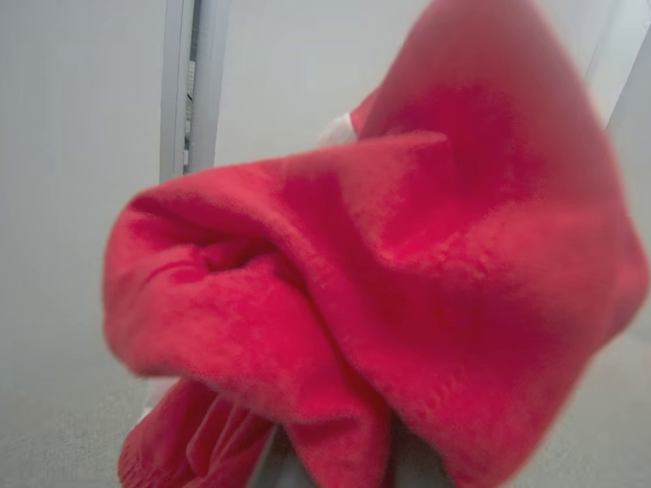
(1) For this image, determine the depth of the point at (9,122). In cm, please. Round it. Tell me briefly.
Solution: The point at (9,122) is at a depth of 41 centimeters.
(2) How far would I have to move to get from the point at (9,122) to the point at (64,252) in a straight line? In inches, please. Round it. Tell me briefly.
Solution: From the point at (9,122) to the point at (64,252) it is 7 inches.
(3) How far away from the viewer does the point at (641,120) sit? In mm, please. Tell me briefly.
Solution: The distance between the lens and the point at (641,120) is 671 millimeters.
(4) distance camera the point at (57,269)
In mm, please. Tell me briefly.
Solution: The estimated depth of the point at (57,269) from the camera is 513 millimeters.
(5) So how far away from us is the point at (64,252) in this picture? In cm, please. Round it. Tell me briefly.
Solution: The range from the camera to the point at (64,252) is 51 centimeters.
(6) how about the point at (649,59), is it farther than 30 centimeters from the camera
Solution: Yes.
